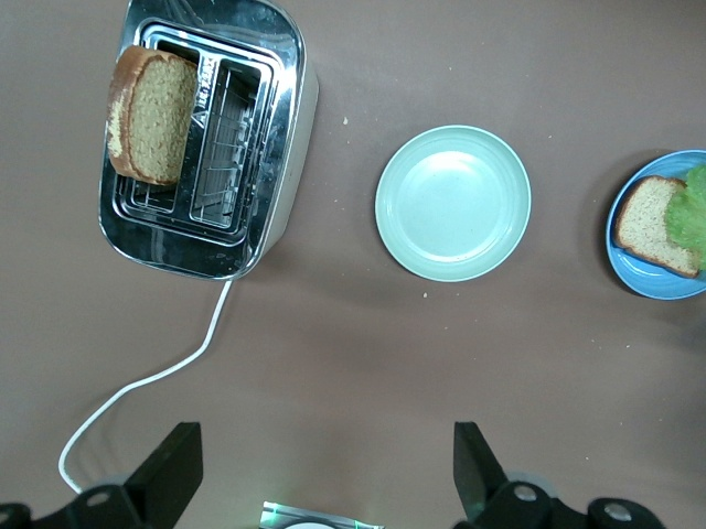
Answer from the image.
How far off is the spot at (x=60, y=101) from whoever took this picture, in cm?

52.8

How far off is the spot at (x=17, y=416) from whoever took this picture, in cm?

62.9

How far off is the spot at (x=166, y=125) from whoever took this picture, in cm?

36.2

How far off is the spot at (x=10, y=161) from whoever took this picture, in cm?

54.4

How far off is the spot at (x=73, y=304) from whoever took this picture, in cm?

59.1

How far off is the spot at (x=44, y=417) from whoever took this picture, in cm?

63.1

